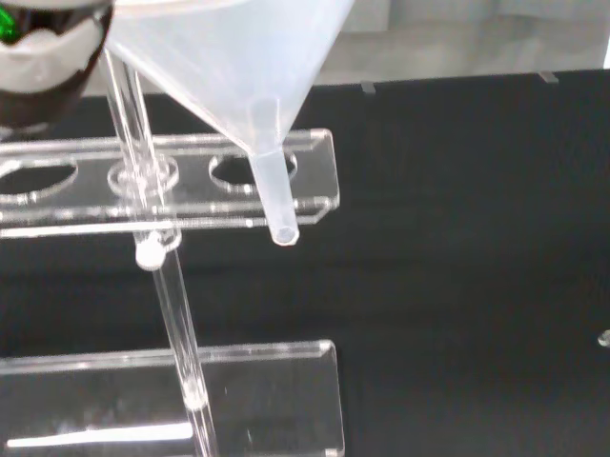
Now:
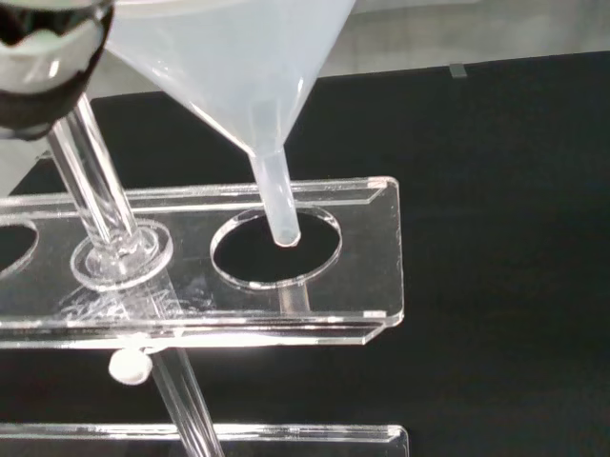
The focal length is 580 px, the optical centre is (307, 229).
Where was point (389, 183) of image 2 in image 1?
[325, 135]
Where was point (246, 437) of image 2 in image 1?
[209, 356]
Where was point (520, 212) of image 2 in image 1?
[419, 195]
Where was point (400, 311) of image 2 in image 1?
[337, 197]
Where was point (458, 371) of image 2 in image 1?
[373, 305]
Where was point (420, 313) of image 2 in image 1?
[343, 267]
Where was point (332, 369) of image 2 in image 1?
[275, 308]
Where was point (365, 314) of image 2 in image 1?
[315, 199]
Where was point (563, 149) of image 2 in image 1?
[452, 149]
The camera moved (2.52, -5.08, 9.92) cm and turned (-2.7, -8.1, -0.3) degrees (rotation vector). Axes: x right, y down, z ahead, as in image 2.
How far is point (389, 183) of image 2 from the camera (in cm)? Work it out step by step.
Match in image 1: (325, 135)
Lens distortion: small
With the camera's turn undone = (325, 135) rotated by (2.7, 8.1, 0.3) degrees = (409, 105)
Shift in y = 105 − 183 = -78 px
Pixels from centre = 105 − 229 = -124 px
Depth = (focal length × move down − pixels from centre × move ahead) / shift = (580 × (-5.08) − (-124) × 9.92) / (-78) = (-2946.4 − (-1230.08)) / (-78) = -1716.32 / (-78) = 22.0 cm
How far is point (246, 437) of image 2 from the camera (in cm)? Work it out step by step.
Match in image 1: (209, 356)
Lens distortion: small
With the camera's turn undone = (209, 356) rotated by (2.7, 8.1, 0.3) degrees = (292, 326)
Shift in y = 326 − 437 = -111 px
Pixels from centre = 326 − 229 = 97 px
Depth = (focal length × move down − pixels from centre × move ahead) / shift = (580 × (-5.08) − 97 × 9.92) / (-111) = (-2946.4 − 962.24) / (-111) = -3908.64 / (-111) = 35.2 cm
